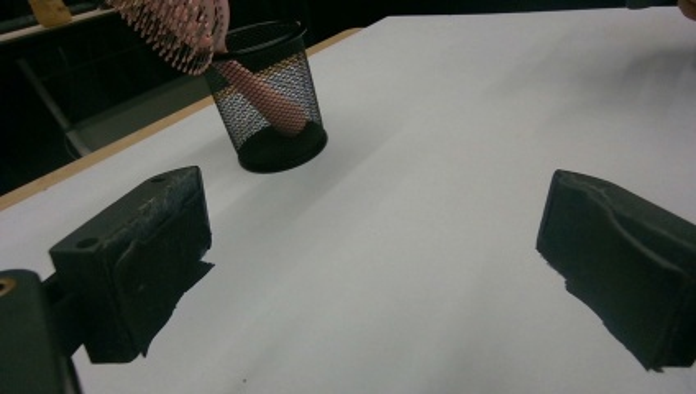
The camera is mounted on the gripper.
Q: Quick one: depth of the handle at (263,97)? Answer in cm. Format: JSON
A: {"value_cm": 26.3}
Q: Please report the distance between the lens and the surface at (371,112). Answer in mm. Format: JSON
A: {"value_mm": 357}
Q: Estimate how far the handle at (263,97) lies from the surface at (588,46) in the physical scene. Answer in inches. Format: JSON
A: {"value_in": 14.6}
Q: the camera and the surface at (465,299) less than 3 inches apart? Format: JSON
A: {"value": false}
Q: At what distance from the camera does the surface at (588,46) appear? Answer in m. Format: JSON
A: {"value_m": 0.396}
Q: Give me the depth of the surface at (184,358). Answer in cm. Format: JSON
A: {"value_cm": 17.2}
